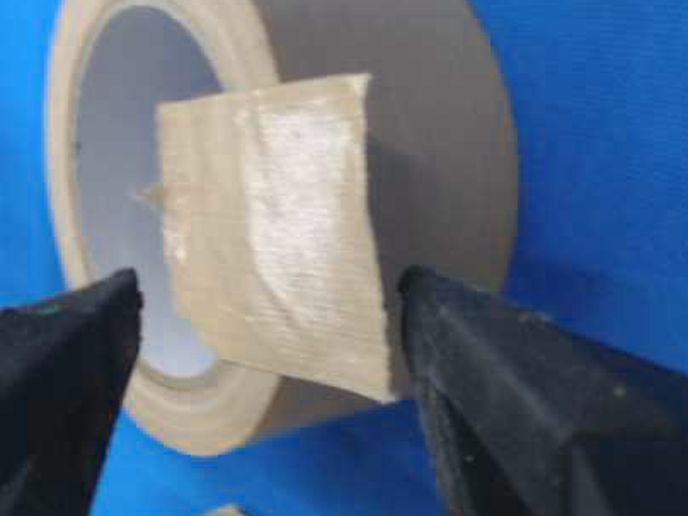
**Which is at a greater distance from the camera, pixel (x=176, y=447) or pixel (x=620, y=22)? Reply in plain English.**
Measured from the camera, the farther of pixel (x=176, y=447) and pixel (x=620, y=22) is pixel (x=176, y=447).

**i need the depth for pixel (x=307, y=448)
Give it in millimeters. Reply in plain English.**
Along the camera's viewing axis, pixel (x=307, y=448) is 255 millimetres out.

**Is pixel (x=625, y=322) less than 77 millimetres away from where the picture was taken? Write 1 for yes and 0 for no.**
0

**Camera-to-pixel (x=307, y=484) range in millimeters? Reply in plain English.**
Relative to the camera, pixel (x=307, y=484) sits at a depth of 257 millimetres.

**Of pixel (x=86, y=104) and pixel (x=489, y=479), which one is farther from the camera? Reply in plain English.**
Looking at pixel (x=489, y=479) and pixel (x=86, y=104), the one further back is pixel (x=86, y=104).

